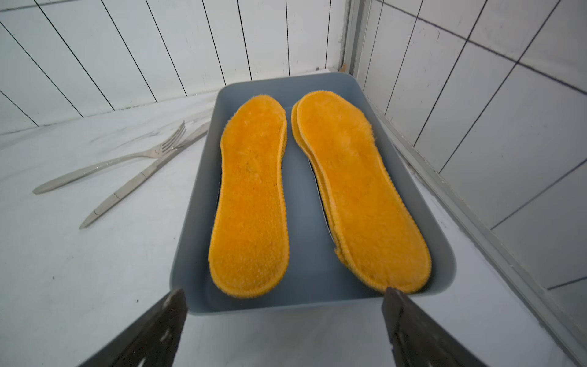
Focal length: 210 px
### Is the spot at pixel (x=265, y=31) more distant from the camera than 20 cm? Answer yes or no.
yes

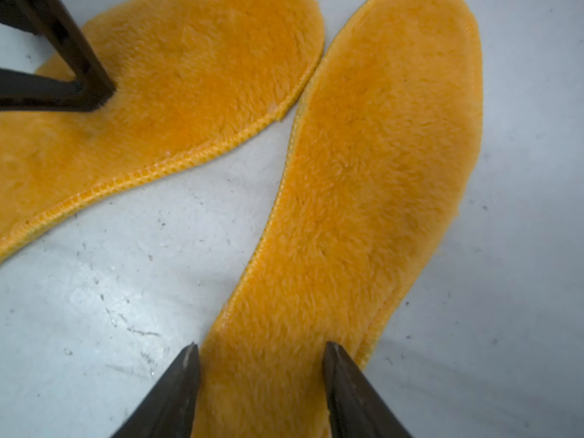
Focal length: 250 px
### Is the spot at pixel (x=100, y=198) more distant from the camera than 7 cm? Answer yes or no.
yes

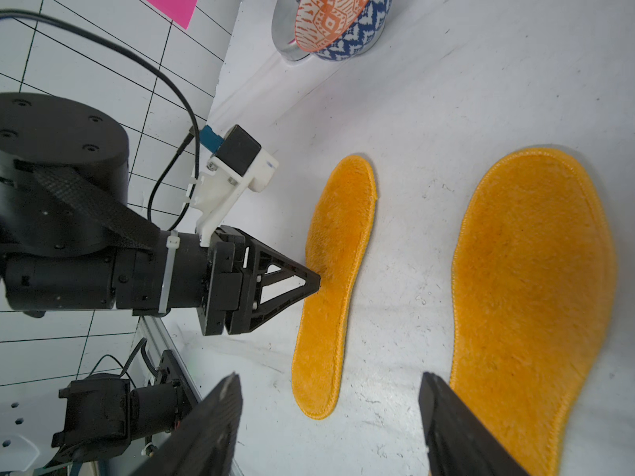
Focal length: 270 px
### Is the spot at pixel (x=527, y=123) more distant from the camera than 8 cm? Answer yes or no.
yes

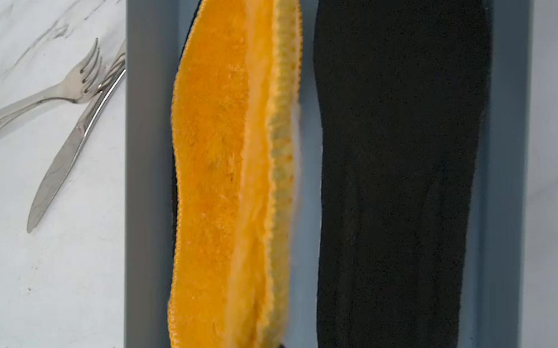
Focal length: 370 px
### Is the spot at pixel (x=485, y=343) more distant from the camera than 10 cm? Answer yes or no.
yes

